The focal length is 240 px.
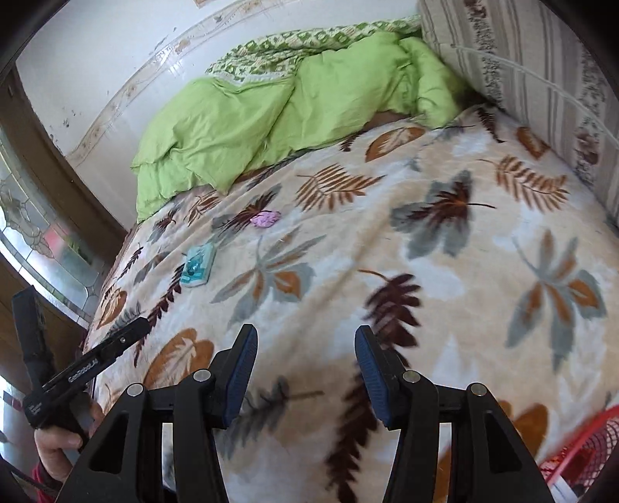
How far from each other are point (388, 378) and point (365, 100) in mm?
570

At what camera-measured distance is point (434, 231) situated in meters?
0.250

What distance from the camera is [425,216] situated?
270 mm

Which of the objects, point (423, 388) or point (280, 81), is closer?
point (423, 388)

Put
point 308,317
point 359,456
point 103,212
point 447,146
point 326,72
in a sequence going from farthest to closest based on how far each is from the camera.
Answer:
point 103,212 → point 326,72 → point 447,146 → point 308,317 → point 359,456

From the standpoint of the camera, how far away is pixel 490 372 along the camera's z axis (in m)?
0.136

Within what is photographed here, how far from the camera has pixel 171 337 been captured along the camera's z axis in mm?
314

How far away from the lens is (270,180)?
0.496m

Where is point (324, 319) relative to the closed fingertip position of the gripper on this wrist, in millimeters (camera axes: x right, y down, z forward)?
(19, 17, 111)

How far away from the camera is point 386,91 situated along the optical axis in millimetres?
437

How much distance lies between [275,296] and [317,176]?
0.859 ft

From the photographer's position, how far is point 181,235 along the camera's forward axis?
1.628 ft

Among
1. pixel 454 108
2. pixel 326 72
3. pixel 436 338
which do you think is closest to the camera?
pixel 436 338

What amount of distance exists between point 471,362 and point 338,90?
1.914 feet

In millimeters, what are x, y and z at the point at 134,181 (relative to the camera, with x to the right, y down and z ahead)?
(-864, -435, 919)

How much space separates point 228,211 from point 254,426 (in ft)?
1.353

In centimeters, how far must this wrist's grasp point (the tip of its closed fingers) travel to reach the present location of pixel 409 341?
11.1

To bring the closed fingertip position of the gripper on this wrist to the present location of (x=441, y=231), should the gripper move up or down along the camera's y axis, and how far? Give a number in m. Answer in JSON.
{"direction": "up", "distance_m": 0.078}

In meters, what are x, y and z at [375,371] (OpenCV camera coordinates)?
(0.027, 0.040, 0.083)

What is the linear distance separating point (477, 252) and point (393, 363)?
0.203m

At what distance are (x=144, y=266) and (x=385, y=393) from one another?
581mm

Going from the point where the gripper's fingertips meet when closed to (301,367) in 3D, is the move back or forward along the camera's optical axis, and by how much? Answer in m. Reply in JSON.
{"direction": "forward", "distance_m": 0.084}

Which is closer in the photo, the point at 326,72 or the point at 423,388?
the point at 423,388

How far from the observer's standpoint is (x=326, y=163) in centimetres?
45.5

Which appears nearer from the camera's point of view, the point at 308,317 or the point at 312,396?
the point at 312,396

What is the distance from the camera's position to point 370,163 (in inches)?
15.47

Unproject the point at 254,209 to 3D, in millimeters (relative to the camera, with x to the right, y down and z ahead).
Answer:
(-97, -110, 441)
